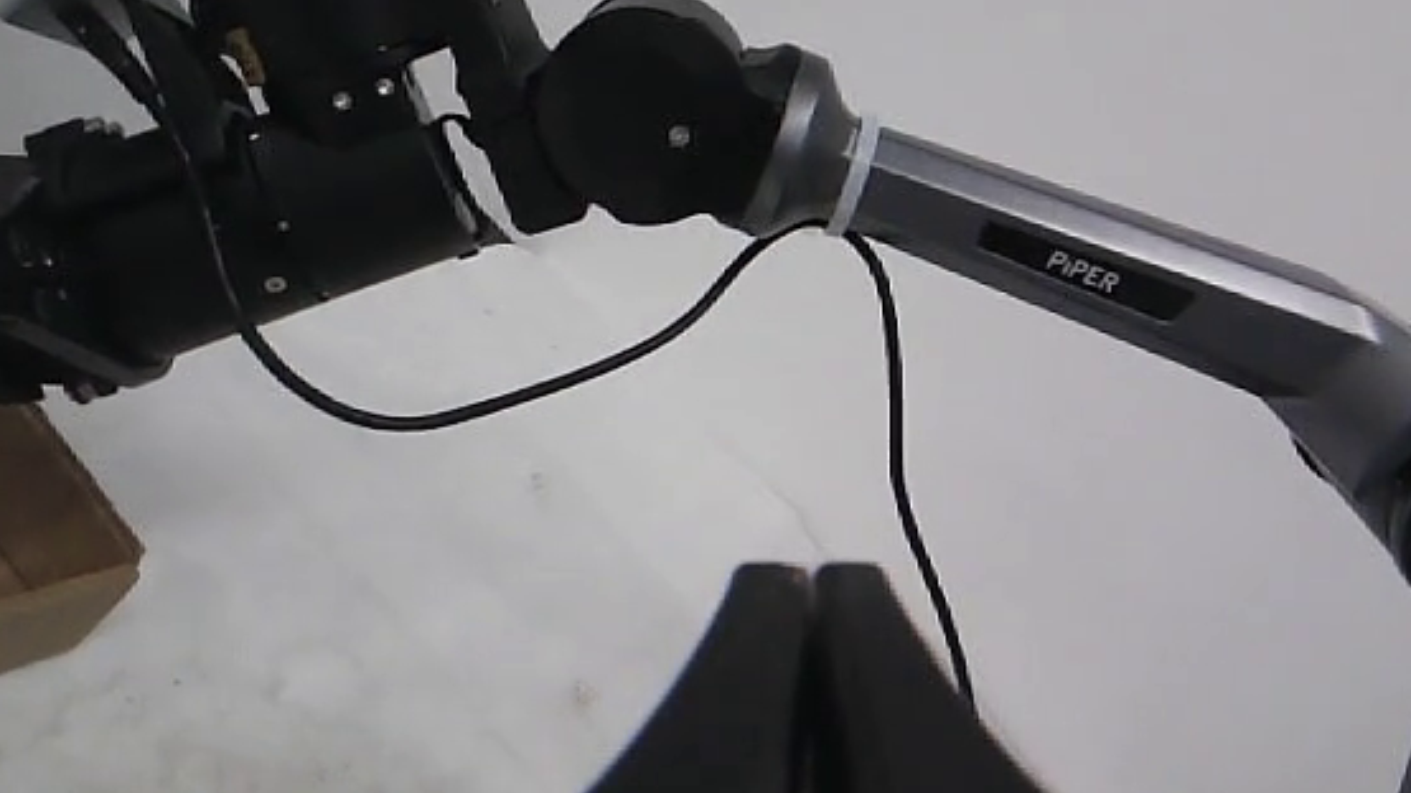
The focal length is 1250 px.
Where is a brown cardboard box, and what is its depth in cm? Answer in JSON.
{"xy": [54, 555], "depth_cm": 41.8}
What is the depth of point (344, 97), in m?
0.35
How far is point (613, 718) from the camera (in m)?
0.57
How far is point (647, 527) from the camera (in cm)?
72.9
